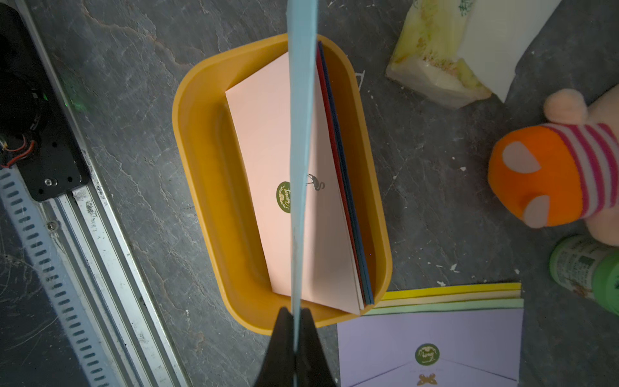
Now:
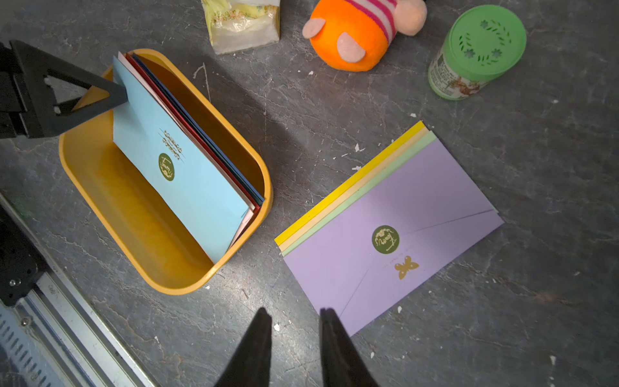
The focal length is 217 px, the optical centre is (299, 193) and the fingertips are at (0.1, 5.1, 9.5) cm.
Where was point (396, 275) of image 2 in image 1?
[416, 381]
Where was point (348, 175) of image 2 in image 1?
[430, 284]
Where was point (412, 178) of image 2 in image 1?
[481, 326]
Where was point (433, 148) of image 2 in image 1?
[514, 312]
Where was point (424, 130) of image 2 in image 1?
[518, 292]
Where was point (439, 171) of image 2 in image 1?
[503, 330]
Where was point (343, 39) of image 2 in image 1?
[540, 202]
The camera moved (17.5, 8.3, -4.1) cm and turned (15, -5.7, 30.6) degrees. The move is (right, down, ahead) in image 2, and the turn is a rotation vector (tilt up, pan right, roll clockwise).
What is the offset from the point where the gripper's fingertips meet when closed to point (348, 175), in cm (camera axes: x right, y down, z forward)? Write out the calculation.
In image 1: (430, 284)
Lens distortion: small
Without the rotation = (430, 284) rotated by (-15, 5.7, -30.6) degrees = (529, 260)
Disparity in x = 529 - 348 = 181 px
Pixels from centre = 529 - 299 = 230 px
Depth = (focal length * move right - pixels from centre * move ahead) / disparity = (217 * 17.5 - 230 * (-4.1)) / 181 = (3797.5 - (-943)) / 181 = 4740.5 / 181 = 26.2 cm
Right of the camera = (x - centre x) * depth / focal length = (348 - 299) * 26.2 / 217 = 5.9 cm
Down from the camera = (y - centre y) * depth / focal length = (175 - 193) * 26.2 / 217 = -2.2 cm
Offset = (right, down, depth) - fingertips = (5.9, -2.2, 26.2) - (0.1, 5.1, 9.5) = (5.8, -7.3, 16.7) cm
Between the fingers? no
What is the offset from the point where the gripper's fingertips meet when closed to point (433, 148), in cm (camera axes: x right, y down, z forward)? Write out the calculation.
In image 1: (514, 312)
Lens distortion: small
Without the rotation = (514, 312) rotated by (-15, 5.7, -30.6) degrees = (651, 238)
Disparity in x = 651 - 433 = 218 px
Pixels from centre = 651 - 299 = 352 px
Depth = (focal length * move right - pixels from centre * move ahead) / disparity = (217 * 17.5 - 352 * (-4.1)) / 218 = (3797.5 - (-1443.2)) / 218 = 5240.7 / 218 = 24.0 cm
Right of the camera: about 14.8 cm
Down from the camera: about -4.7 cm
Offset = (right, down, depth) - fingertips = (14.8, -4.7, 24.0) - (0.1, 5.1, 9.5) = (14.7, -9.8, 14.5) cm
Between the fingers? no
